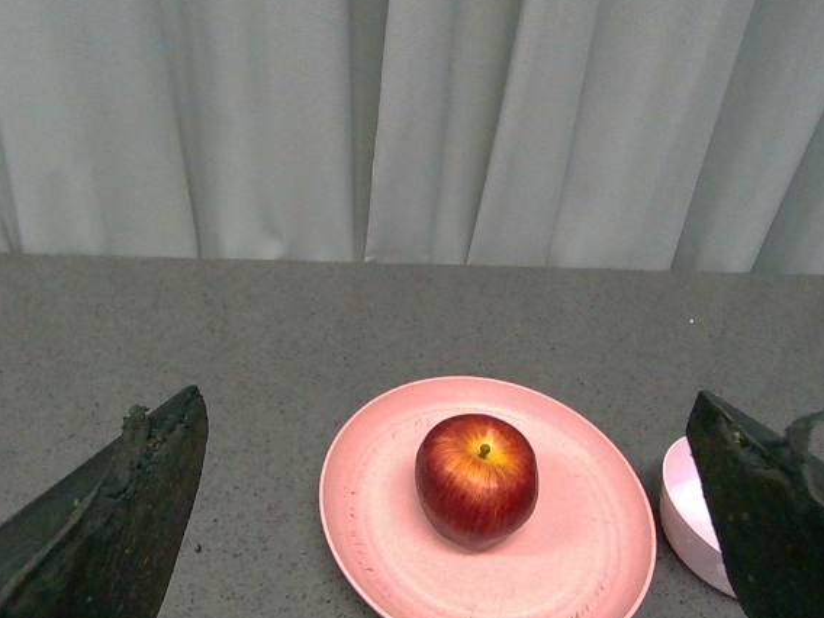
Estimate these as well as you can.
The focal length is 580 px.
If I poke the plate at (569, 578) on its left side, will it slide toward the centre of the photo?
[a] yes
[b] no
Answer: b
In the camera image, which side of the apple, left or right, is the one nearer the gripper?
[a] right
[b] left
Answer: b
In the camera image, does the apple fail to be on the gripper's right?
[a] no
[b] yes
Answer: a
